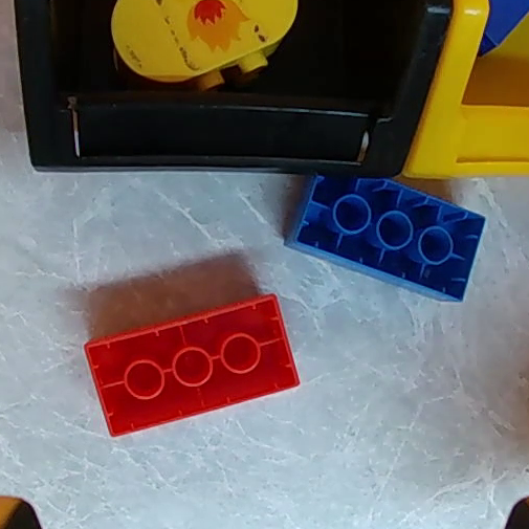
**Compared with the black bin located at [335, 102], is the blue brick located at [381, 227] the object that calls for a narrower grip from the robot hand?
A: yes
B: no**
A

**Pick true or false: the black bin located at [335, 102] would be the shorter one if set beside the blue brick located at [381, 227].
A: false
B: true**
A

